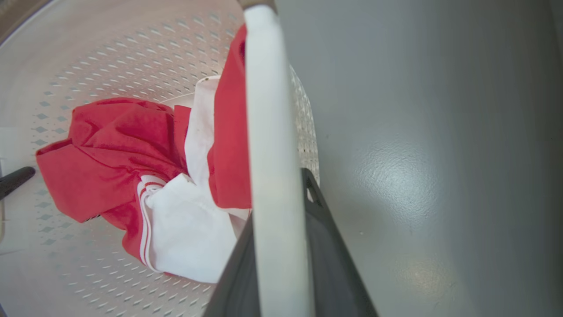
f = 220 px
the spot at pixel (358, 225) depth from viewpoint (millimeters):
180
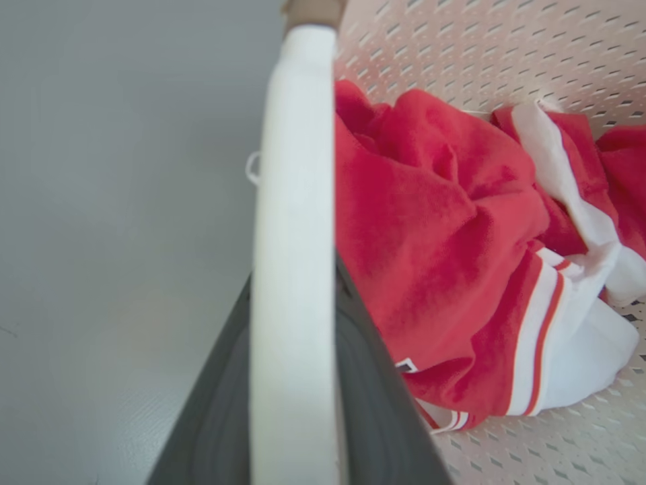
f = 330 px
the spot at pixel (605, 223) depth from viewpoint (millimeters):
164
